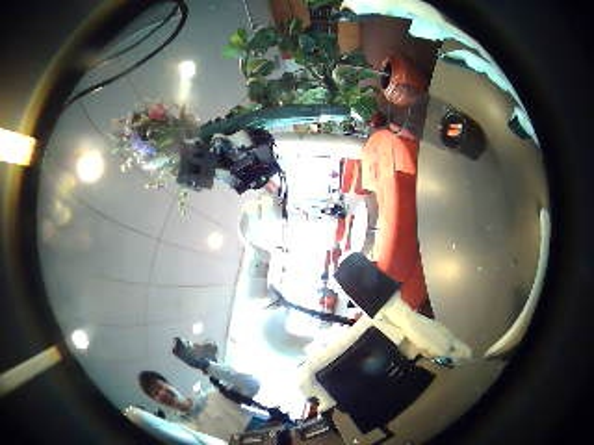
Question: how far the surface at (190, 253) from the surface at (173, 256)
[meters]
Answer: 0.30

Question: what's the gap in depth from the surface at (257, 127) to the surface at (190, 253)
[meters]
Answer: 1.52

Question: Camera-to-surface at (173, 256) range? [meters]
Answer: 1.47

Question: The surface at (167, 260) — depth? [meters]
Answer: 1.38

Question: How much distance separates the camera from the surface at (167, 232)? [meters]
Answer: 1.38

Question: between the surface at (166, 203) and the surface at (349, 171) which is further from camera
Answer: surface at (349, 171)

